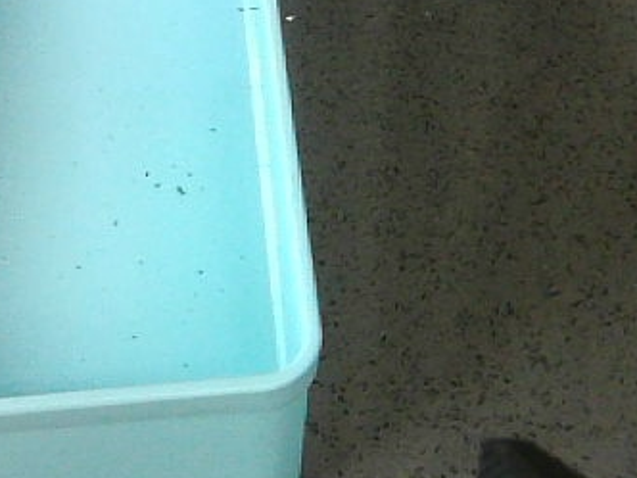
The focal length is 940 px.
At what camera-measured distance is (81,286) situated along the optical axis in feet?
1.16

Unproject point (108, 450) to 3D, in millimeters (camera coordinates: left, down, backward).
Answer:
(54, 55, -239)

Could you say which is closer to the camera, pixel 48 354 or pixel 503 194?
pixel 48 354

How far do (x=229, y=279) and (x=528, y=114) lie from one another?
14.7 cm

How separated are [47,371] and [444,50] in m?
0.23

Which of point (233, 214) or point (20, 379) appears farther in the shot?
point (233, 214)

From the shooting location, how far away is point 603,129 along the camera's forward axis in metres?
0.40

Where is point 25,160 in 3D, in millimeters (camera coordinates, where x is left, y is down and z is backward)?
(125, -34, -394)

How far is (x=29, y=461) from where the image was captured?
24.1 cm

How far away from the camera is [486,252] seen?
0.36 metres

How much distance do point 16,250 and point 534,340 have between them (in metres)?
0.20

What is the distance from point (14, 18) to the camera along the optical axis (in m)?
0.45

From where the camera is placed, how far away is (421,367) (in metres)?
0.33

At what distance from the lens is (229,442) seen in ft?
0.79

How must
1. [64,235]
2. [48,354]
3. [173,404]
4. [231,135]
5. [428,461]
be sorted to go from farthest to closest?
[231,135] → [64,235] → [48,354] → [428,461] → [173,404]

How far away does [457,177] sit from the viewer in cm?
38.6

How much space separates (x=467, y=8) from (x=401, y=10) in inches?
1.15

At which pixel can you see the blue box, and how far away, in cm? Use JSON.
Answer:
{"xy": [93, 459], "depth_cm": 24.3}
